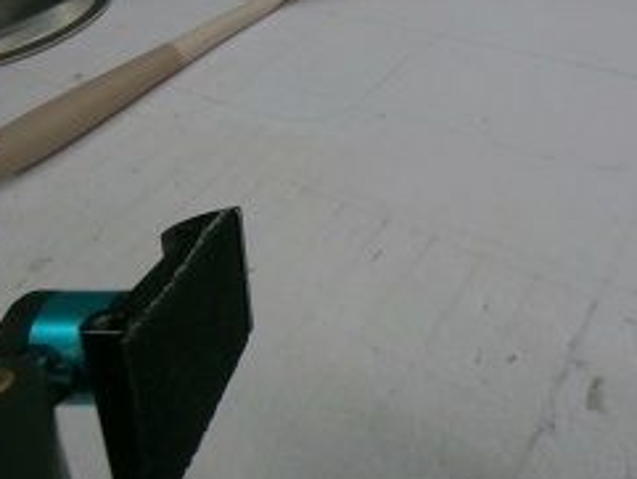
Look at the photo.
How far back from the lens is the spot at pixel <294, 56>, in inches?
12.2 in.
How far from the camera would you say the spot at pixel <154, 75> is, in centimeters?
30.5 cm.
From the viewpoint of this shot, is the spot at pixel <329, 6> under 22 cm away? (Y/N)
N.
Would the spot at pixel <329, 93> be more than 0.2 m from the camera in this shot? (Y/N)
Y.
